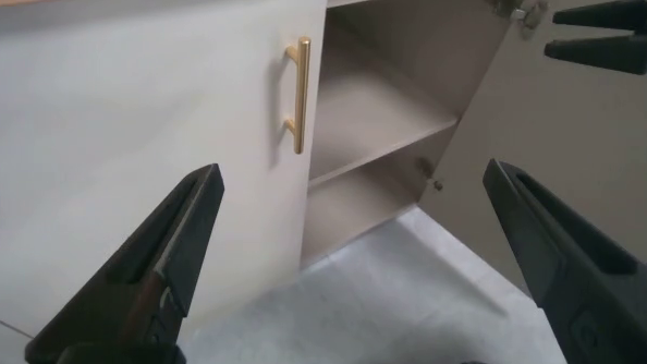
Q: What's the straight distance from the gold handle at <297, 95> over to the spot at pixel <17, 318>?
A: about 39.7 centimeters
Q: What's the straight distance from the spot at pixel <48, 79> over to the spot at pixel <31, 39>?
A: about 2.8 centimeters
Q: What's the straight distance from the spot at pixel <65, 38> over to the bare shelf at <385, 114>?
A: about 58.1 centimeters
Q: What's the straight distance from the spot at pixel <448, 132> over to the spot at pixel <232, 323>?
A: about 66.9 centimeters
